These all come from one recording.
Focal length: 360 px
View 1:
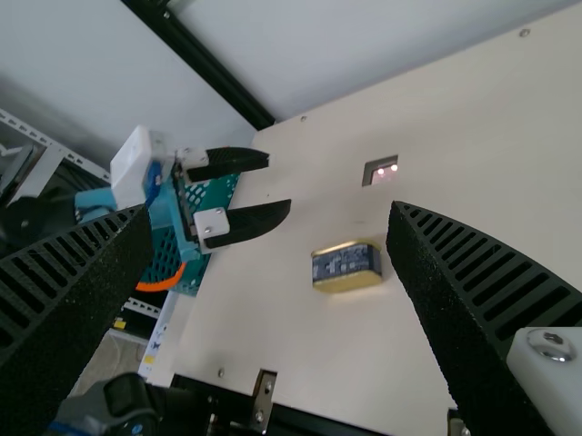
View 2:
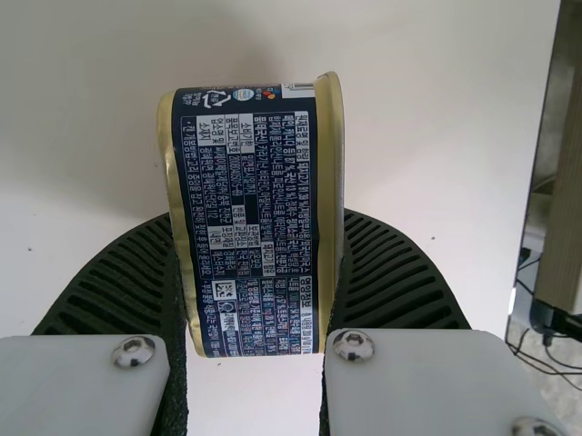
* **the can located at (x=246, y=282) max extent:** 7.9cm
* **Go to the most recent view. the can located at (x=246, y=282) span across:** 4.6cm
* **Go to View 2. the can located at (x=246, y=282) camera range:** 10.1cm
